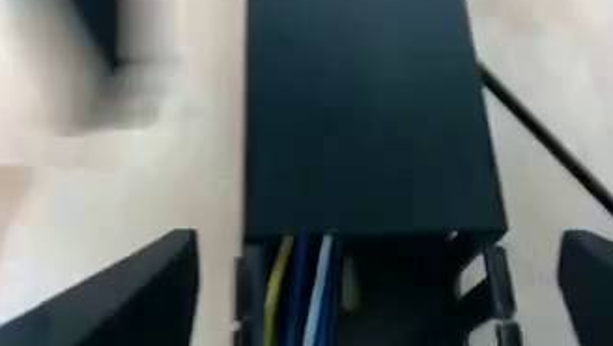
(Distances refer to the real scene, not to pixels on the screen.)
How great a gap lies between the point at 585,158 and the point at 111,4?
0.13 metres

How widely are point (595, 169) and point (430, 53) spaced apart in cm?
6.3

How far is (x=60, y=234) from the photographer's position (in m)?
0.15

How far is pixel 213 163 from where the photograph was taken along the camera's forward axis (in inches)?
6.09

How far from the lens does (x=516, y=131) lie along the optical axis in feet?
0.53

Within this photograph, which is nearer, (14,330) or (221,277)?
(14,330)

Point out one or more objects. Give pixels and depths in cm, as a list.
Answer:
- duct (361, 53): 12.5 cm

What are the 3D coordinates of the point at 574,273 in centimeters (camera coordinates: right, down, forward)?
(4.5, 1.7, 10.0)

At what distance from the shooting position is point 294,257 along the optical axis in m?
0.12

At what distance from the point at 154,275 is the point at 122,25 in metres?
0.03

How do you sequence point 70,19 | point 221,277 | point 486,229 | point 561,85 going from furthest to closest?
point 561,85 → point 221,277 → point 486,229 → point 70,19

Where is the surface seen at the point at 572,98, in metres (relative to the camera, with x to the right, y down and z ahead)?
(0.074, -0.021, 0.163)

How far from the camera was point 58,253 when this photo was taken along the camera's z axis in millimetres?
146

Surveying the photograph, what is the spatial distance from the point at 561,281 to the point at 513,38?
0.289ft

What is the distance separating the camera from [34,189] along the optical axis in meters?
0.15

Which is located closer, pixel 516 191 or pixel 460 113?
pixel 460 113

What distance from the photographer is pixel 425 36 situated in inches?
4.97

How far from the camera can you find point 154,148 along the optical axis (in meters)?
0.16
